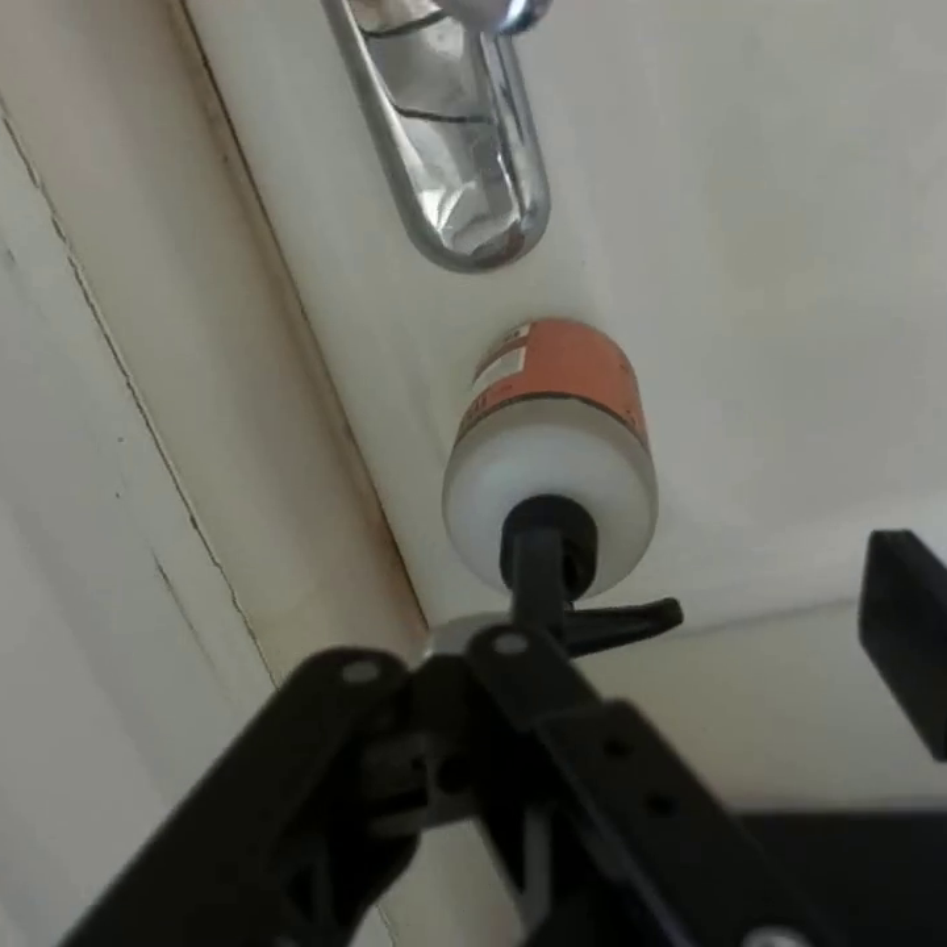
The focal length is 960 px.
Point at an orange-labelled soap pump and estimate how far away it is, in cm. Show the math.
Location: (554, 453)
Endpoints: (453, 448), (652, 462)
Size in the image = √((652 - 453)² + (462 - 448)²) = 199 px
Actual size ≈ 6.0 cm
Depth = focal length × actual size / size in the image = 960 × 6.0 / 199 = 28.9 cm
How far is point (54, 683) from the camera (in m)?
0.245
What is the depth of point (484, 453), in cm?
28.1
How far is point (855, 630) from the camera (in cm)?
43.8
